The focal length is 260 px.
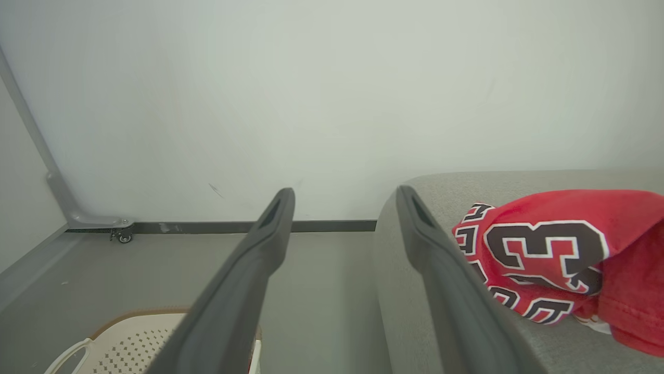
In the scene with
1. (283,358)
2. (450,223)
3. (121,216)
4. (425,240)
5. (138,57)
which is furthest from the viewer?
(121,216)

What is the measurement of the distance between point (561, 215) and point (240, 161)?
0.780 metres

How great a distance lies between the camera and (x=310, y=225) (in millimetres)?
924

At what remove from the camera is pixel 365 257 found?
2.730 ft

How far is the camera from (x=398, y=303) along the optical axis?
0.384 m

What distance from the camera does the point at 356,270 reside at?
2.558ft

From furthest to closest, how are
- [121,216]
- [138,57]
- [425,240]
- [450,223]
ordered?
[121,216]
[138,57]
[450,223]
[425,240]

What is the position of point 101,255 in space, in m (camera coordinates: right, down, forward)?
(-0.774, 0.228, 0.816)

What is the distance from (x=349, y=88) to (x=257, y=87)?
25.0 cm

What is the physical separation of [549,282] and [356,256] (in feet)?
2.166

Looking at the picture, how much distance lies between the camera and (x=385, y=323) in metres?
0.440

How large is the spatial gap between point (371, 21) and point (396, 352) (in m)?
0.702

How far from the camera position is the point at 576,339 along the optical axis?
20.6 centimetres

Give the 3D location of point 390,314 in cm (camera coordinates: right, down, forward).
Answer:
(9.8, 21.6, 41.6)

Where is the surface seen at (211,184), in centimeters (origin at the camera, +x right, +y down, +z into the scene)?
(-40.2, -0.8, 85.0)

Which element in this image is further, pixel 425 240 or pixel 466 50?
pixel 466 50

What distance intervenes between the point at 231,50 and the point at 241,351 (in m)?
0.758

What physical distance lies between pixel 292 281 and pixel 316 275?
0.244 ft

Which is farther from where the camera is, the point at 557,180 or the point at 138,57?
the point at 138,57

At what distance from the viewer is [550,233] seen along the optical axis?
0.197 m

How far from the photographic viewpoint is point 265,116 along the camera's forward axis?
2.451 ft

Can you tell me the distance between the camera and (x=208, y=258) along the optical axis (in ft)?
2.682

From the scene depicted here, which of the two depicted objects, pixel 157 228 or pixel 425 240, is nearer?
pixel 425 240
